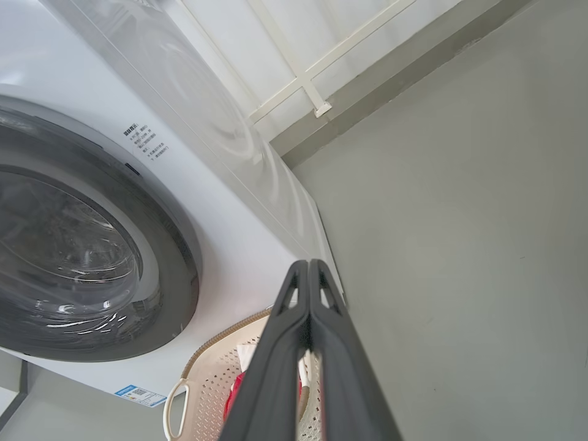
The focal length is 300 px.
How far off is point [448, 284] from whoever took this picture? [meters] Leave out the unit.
0.527
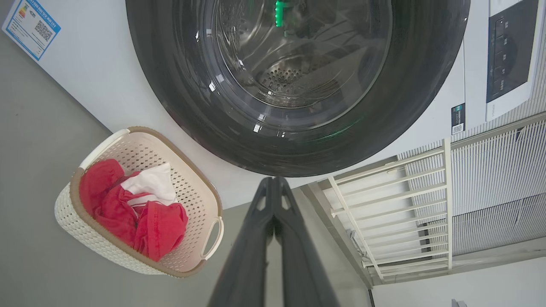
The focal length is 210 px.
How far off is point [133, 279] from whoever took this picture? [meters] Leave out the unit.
0.432
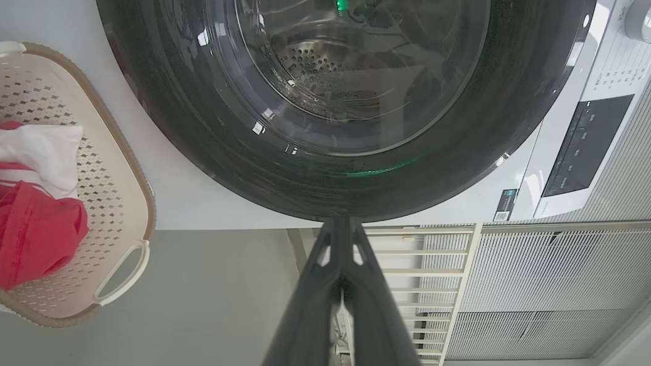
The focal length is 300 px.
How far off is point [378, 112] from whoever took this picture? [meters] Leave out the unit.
0.421
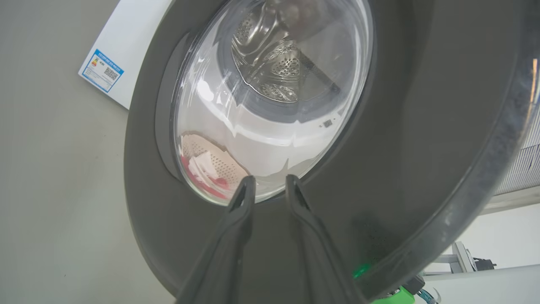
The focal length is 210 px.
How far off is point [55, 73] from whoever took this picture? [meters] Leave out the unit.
0.458
